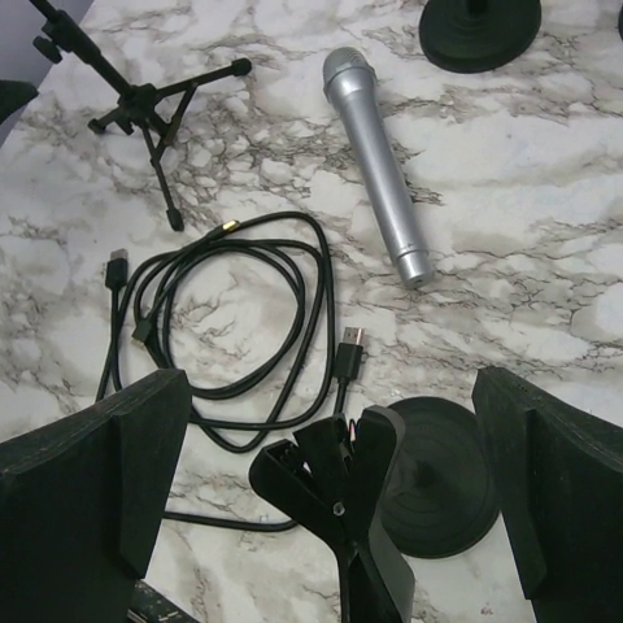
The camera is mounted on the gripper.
Q1. What's the fingertip-to-target distance if the target is the microphone near (349,74)?
A: 37.1 centimetres
B: 17.3 centimetres
C: 25.3 centimetres
A1. A

Q2. In which direction and by how much should the end effector translate sideways to align with the tripod near (64,33)?
A: left by 23.3 centimetres
B: right by 23.3 centimetres
A2. A

Q3. By how much should the gripper move forward to bring its tips level with the round-based stand near (439,502)?
A: 16.6 centimetres
B: 8.4 centimetres
C: 2.1 centimetres
D: 4.2 centimetres
A3. D

Q4. Forward gap along the approach axis between gripper tips and the tripod near (64,33)?
A: 37.6 centimetres
B: 19.0 centimetres
A4. A

